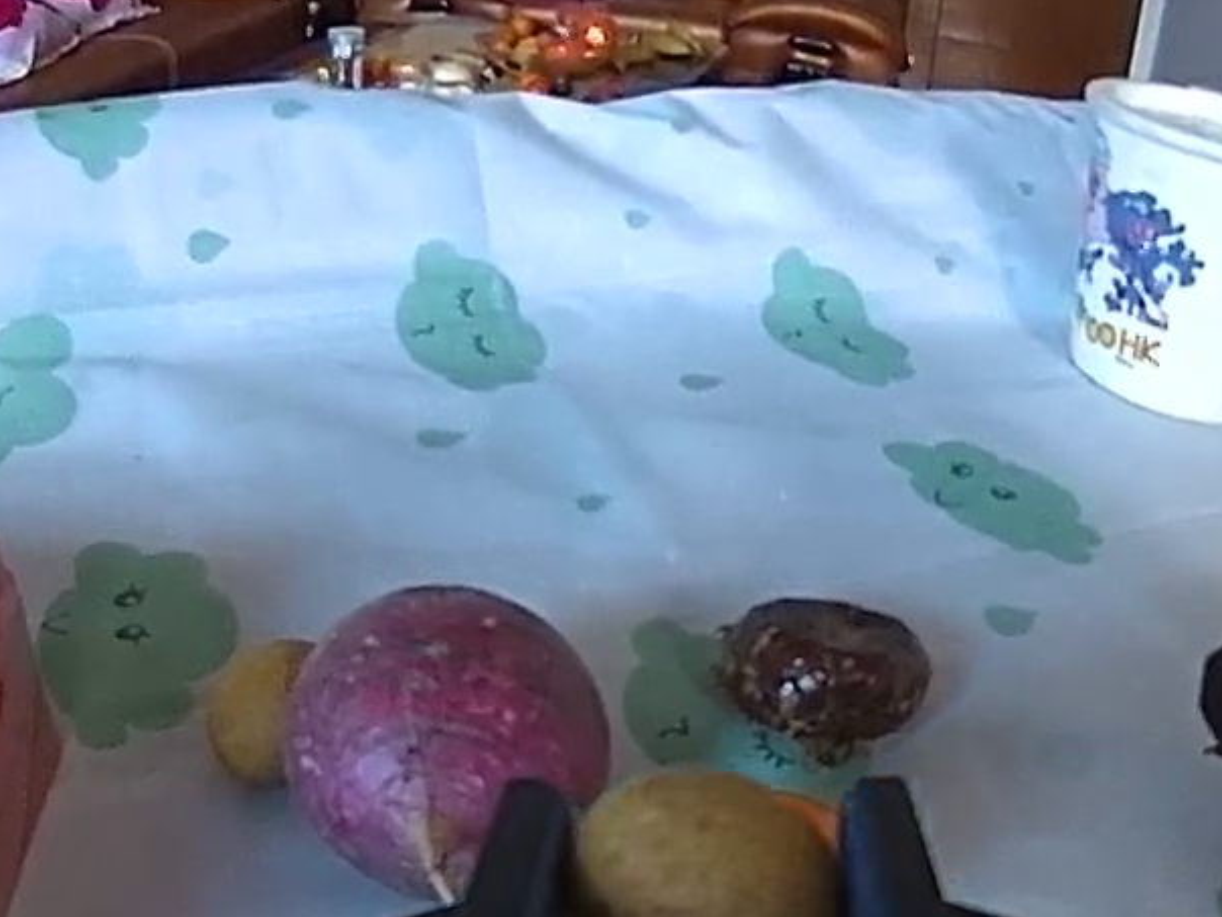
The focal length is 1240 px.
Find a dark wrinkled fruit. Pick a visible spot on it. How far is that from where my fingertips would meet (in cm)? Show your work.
Where the fingertips would meet: pixel (701, 826), depth ≈ 13.1 cm
Dark wrinkled fruit: pixel (826, 675), depth ≈ 22.6 cm
Ahead = object depth − fingertip depth = 22.6 − 13.1 = 9.5 cm
Right of the fingertips ≈ 2.3 cm
Down from the fingertips ≈ -0.3 cm
Straight-line distance = √(ahead² + right² + down²) = √(9.5² + 2.3² + (-0.3)²) = 9.8 cm
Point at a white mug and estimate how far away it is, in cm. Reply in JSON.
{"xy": [1216, 276], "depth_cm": 36.1}
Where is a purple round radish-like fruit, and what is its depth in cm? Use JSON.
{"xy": [448, 741], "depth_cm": 17.4}
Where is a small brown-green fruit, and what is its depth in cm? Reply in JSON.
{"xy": [705, 897], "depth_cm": 10.5}
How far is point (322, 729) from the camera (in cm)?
17.7
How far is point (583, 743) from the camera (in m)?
0.185
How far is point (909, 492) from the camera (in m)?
0.325
